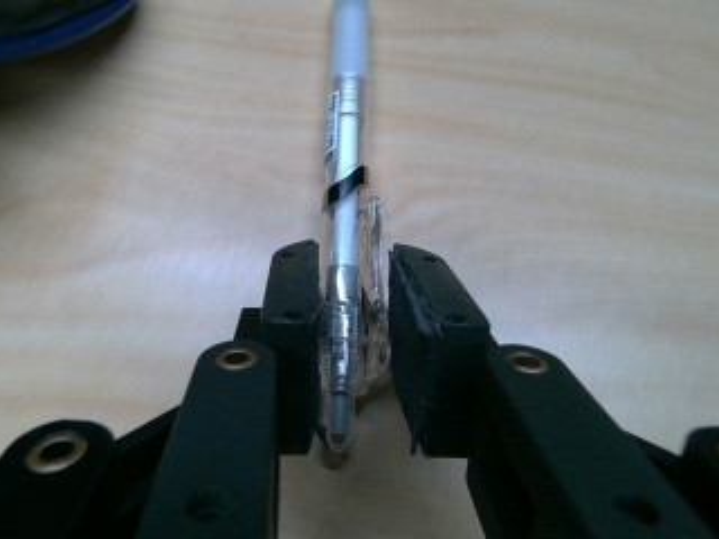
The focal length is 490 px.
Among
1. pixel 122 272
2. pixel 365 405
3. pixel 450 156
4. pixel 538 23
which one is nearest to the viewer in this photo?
pixel 365 405

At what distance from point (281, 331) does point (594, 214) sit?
98mm

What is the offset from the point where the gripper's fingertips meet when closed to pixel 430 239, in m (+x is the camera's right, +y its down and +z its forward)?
(0.019, -0.014, 0.013)

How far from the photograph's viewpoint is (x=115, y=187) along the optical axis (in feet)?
0.410

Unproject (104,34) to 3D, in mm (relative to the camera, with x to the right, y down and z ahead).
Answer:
(-83, -76, 150)

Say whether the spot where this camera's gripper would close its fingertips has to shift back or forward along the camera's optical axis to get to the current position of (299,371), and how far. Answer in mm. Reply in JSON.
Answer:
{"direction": "back", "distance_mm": 40}

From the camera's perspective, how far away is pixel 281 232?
0.123m

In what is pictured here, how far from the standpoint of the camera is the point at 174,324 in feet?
0.360

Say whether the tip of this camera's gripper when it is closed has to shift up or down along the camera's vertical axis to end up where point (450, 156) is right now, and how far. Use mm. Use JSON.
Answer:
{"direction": "up", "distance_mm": 38}

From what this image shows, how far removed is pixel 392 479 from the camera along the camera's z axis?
10.0 cm

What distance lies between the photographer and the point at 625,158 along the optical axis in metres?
0.143

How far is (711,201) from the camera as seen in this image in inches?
5.46

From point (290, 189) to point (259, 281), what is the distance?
0.028m

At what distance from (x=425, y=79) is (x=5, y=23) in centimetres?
11.1

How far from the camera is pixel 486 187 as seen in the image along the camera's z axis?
13.4 centimetres

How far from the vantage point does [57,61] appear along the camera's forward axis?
14.4 cm

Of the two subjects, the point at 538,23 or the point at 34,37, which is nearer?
the point at 34,37

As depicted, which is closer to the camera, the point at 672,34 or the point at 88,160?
the point at 88,160

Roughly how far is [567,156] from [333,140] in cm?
6.6

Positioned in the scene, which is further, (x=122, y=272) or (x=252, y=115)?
(x=252, y=115)

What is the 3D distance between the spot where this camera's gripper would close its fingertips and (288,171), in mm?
42

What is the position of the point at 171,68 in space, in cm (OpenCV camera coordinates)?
(-5.8, -6.2, 14.6)

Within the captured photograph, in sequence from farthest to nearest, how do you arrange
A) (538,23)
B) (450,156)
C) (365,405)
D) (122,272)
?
(538,23) → (450,156) → (122,272) → (365,405)

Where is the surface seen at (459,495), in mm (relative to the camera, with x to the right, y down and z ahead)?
(20, 45, 100)

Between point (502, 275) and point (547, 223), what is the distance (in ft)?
0.067

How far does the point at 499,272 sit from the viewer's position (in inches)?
4.85

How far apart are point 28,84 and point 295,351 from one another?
132 millimetres
